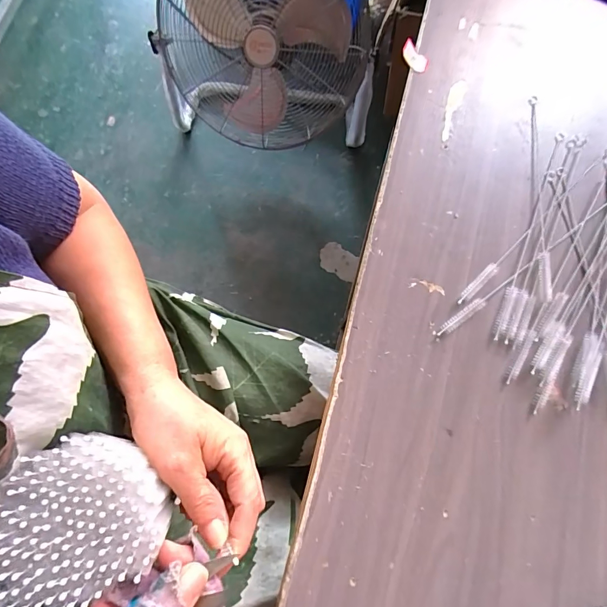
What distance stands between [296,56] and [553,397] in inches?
34.70

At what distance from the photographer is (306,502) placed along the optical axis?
0.311m

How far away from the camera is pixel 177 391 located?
268mm

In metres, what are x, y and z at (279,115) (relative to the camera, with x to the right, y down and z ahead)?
(-0.066, -0.509, 1.016)

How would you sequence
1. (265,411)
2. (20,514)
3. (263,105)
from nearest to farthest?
(20,514), (265,411), (263,105)

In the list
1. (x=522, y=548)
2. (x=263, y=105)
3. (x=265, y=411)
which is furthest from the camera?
(x=263, y=105)

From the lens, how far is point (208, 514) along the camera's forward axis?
239mm

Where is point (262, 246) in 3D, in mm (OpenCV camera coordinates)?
(-115, -161, 1067)

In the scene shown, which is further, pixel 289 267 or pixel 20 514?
pixel 289 267

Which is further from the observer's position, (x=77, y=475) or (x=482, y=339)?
(x=482, y=339)

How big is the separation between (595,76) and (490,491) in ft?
1.468

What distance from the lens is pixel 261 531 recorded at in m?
0.378

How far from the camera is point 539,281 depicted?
0.351m

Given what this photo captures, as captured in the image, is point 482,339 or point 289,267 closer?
point 482,339

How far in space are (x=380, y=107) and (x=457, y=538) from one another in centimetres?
99.0

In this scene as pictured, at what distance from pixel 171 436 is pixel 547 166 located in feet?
1.397

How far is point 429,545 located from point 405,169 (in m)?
0.342

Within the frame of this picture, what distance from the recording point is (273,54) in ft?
2.805

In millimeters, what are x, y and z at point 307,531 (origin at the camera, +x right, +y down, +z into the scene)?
(3, 185, 305)

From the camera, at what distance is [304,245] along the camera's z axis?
3.521 ft

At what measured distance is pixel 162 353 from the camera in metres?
0.289

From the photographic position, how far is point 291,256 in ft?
3.499

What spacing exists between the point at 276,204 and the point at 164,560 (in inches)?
37.85
